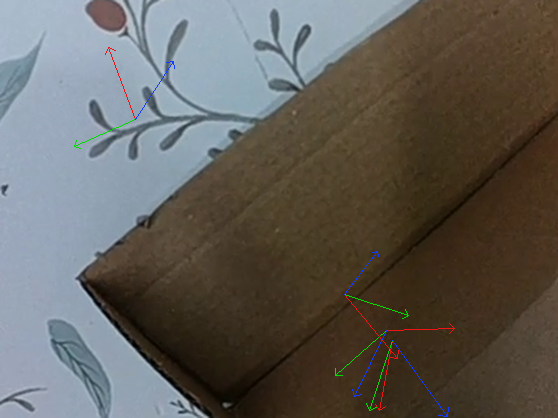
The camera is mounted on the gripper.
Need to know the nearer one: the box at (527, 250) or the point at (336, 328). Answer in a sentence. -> The box at (527, 250) is closer to the camera.
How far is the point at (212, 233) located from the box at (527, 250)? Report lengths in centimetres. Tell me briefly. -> Somewhere around 6.8 cm.
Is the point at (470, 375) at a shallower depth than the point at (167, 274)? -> yes
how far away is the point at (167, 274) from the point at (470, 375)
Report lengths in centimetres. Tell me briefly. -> About 6.9 cm apart.
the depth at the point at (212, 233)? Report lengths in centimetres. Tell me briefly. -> 11.9 cm.
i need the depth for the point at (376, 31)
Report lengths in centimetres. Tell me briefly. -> Estimated at 11.9 cm.
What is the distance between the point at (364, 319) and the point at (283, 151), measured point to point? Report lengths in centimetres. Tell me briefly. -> Estimated: 4.2 cm.
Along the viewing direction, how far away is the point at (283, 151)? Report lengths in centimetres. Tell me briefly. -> 11.8 cm or so.
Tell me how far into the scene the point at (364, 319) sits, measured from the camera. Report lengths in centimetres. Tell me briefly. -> About 11.6 cm from the camera.
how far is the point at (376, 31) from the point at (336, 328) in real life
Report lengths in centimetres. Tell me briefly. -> Straight line: 7.1 cm.
